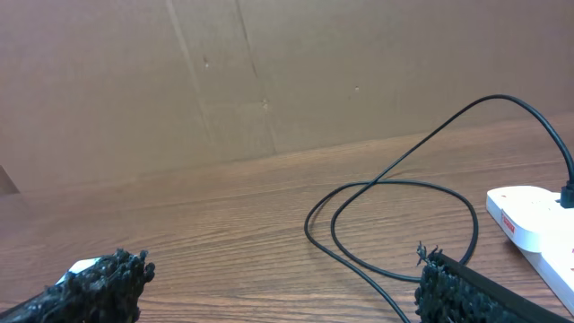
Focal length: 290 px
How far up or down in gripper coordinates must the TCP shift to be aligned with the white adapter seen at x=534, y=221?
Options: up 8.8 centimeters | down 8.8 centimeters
down 8.8 centimeters
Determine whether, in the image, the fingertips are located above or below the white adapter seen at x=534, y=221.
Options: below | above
below
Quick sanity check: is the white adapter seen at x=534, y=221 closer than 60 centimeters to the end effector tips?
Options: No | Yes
Yes
